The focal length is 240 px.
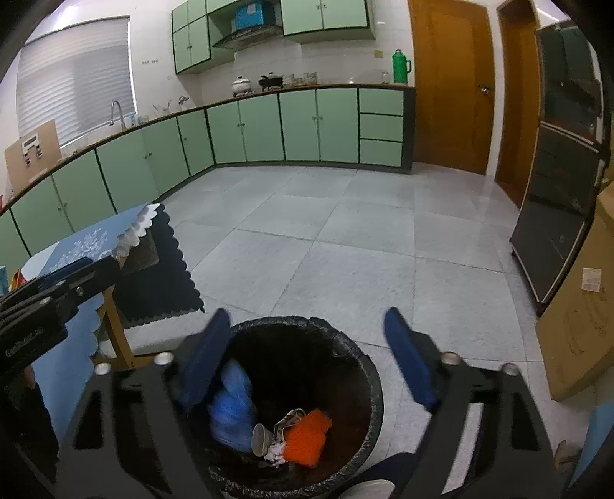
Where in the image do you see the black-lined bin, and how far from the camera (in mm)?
[368,369], 313 mm

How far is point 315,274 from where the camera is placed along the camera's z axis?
939mm

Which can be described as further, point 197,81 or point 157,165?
point 197,81

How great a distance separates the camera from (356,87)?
59.06 inches

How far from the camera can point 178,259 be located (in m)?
0.560

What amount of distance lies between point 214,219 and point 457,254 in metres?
1.395

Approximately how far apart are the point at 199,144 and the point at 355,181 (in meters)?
1.694

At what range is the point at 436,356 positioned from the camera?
72 millimetres

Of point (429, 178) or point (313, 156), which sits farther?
point (313, 156)

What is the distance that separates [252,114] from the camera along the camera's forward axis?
194.0 centimetres

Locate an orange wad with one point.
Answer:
(307, 438)

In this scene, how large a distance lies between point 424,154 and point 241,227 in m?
1.941

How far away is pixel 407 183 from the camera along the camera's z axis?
1625mm

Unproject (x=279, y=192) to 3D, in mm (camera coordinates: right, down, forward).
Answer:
(-204, -422, 1638)

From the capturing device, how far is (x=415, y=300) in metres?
0.774

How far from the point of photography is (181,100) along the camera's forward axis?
2135 millimetres

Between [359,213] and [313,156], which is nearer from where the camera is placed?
[359,213]

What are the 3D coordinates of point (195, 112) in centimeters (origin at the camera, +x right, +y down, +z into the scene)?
(-117.4, -145.1, 194.1)

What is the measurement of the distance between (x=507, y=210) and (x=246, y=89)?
8.740 feet
